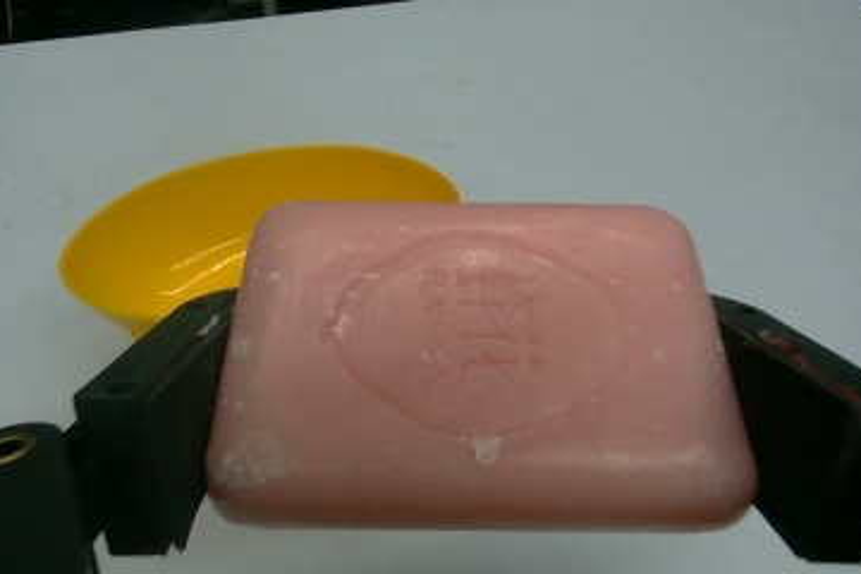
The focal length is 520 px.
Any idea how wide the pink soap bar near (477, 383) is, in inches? Roughly 1.7 inches.
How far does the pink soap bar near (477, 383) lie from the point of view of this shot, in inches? I'd say 2.6 inches.
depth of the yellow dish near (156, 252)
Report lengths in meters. The yellow dish near (156, 252) sits about 0.182 meters away.
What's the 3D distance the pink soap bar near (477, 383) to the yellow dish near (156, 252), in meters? Roughly 0.153 meters.
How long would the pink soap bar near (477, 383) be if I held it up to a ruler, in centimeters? 6.7 centimeters.
